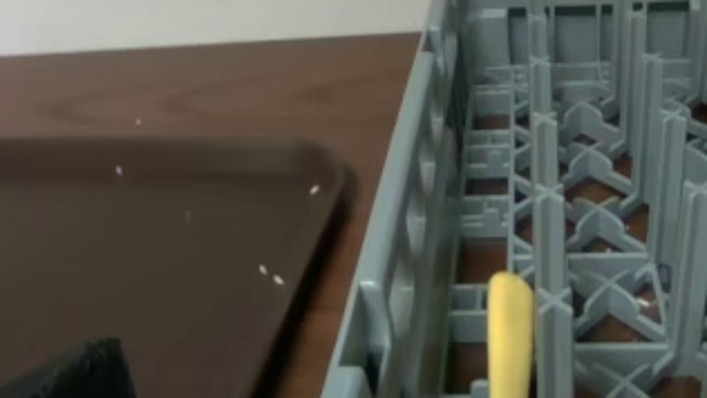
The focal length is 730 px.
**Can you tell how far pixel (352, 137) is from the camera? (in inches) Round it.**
About 19 inches from the camera.

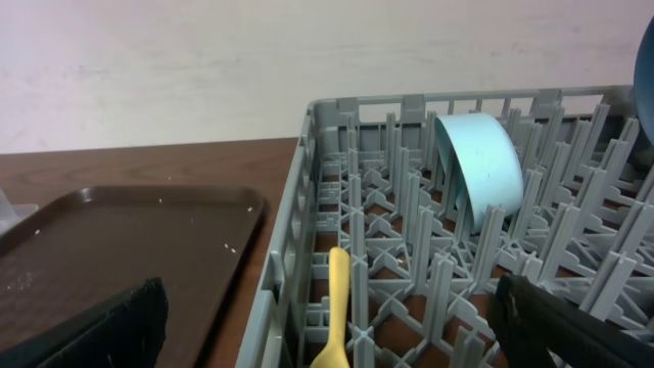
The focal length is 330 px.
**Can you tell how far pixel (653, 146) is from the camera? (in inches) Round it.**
About 15 inches from the camera.

